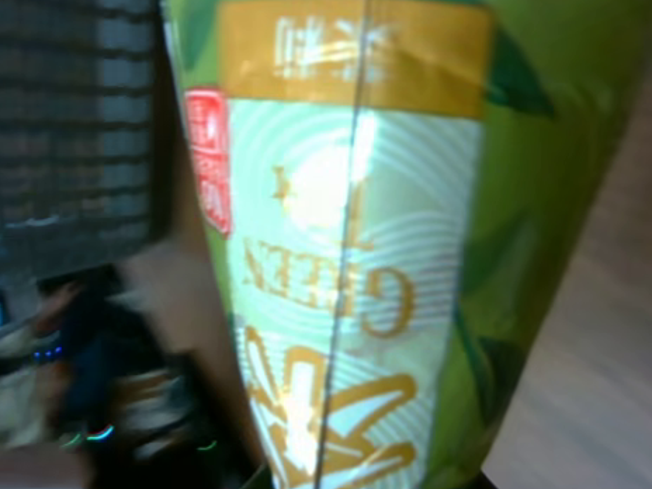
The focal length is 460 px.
Query: What is the direct line distance between the surface at 512,422 and the surface at 565,280, in centimetres?
Result: 8.4 centimeters
Query: How far is the surface at 172,288 from where the picture was taken, in centimetres?
Result: Maybe 62.1 centimeters.
Query: Looking at this photo, what's the depth of the surface at 278,159, in centimetres?
Result: 6.3 centimeters.
